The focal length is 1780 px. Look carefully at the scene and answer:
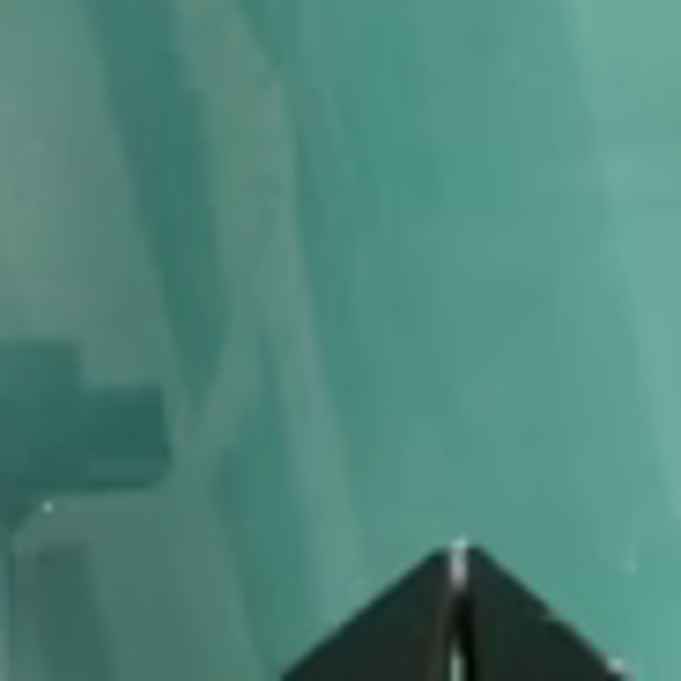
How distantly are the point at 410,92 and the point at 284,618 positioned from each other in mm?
124

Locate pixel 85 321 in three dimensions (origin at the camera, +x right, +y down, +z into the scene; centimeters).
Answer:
(-5.6, -0.4, 39.7)

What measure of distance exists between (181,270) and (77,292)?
0.023 metres

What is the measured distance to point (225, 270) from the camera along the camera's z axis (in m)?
0.404

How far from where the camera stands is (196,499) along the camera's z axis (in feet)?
1.313

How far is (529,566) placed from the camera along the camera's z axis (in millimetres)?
414

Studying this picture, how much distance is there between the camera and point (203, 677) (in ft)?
1.308

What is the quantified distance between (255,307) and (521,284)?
63 mm

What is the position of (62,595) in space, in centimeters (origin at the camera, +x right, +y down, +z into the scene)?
(-6.0, 5.6, 39.4)

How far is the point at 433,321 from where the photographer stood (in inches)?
16.24

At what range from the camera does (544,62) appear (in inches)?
16.53

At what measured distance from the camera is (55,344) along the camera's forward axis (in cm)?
39.6

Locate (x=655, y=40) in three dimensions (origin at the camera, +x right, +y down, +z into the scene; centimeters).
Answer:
(7.6, -7.2, 42.6)

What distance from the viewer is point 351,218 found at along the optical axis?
410 mm

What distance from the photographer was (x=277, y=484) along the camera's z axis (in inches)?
15.91

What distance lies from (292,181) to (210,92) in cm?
2.7

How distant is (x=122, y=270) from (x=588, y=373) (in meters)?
0.112

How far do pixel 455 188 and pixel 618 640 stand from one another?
0.114m
